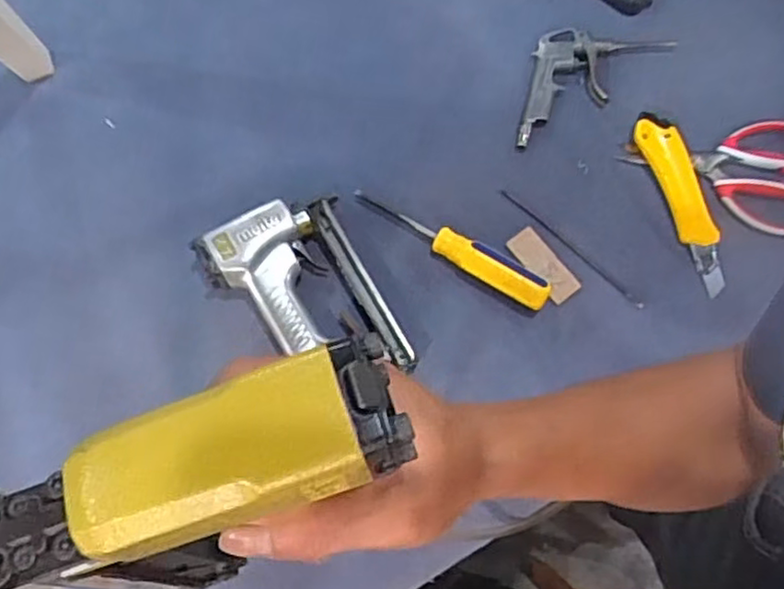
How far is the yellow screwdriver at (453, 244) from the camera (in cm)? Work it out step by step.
Edges: (355, 191), (548, 300)
Actual size across the line of sight ~ 20.4 cm
Size in pixels = sqrt((548 - 355)**2 + (300 - 191)**2) = 222 px
Focal length ~ 670 px
Distance from the camera = focal length * actual size / size in pixels = 670 * 20.4 / 222 = 61.6 cm
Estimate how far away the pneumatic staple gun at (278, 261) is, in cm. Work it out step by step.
Edges: (319, 198), (407, 371)
Actual size across the line of sight ~ 17.6 cm
Size in pixels = sqrt((407 - 319)**2 + (371 - 198)**2) = 194 px
Distance from the camera = focal length * actual size / size in pixels = 670 * 17.6 / 194 = 60.8 cm
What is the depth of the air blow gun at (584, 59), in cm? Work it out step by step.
Edges: (517, 130), (676, 45)
Actual size across the line of sight ~ 18.0 cm
Size in pixels = sqrt((676 - 517)**2 + (130 - 45)**2) = 180 px
Distance from the camera = focal length * actual size / size in pixels = 670 * 18.0 / 180 = 67.0 cm
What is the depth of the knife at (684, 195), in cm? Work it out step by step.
Edges: (643, 114), (724, 284)
Actual size across the line of sight ~ 17.7 cm
Size in pixels = sqrt((724 - 643)**2 + (284 - 114)**2) = 188 px
Distance from the camera = focal length * actual size / size in pixels = 670 * 17.7 / 188 = 63.1 cm
